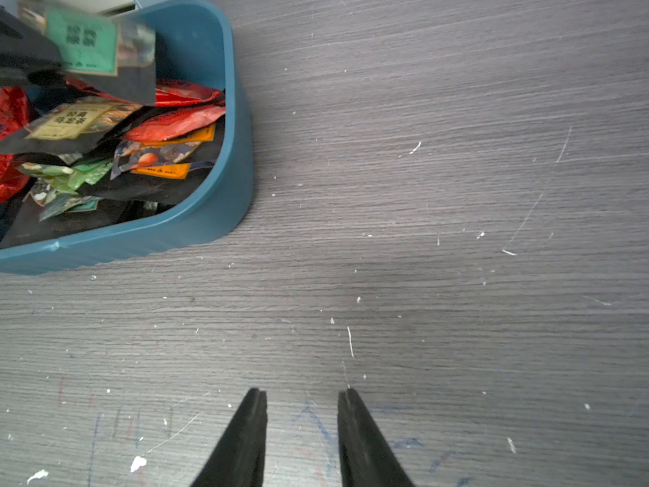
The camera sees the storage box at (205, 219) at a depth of 0.161 metres.
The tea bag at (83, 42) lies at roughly 0.144 metres from the camera.
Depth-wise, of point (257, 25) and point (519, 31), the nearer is point (519, 31).
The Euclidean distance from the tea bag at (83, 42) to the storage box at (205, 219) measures 0.111 metres.
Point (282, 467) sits 0.154 metres from the camera.
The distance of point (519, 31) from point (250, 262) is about 0.263 metres.
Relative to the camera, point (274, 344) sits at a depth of 0.175 metres.
